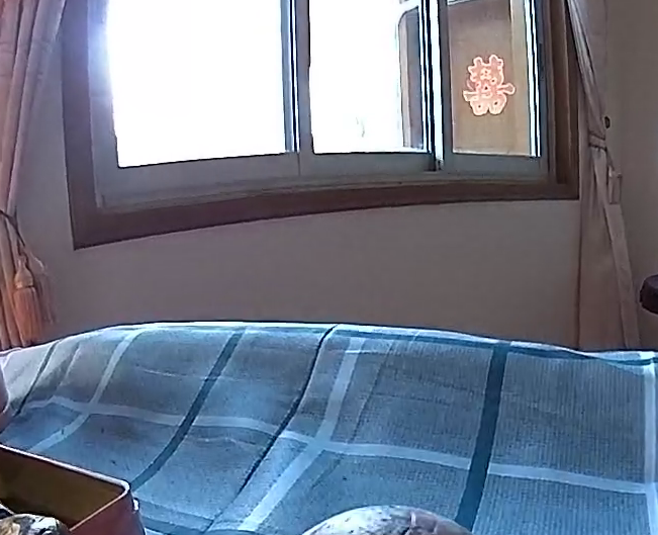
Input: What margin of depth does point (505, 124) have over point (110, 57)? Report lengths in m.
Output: 1.0
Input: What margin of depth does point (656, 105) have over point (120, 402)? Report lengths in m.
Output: 1.8
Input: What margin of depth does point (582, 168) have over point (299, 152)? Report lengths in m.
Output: 0.7
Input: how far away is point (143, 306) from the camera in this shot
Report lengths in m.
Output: 1.3
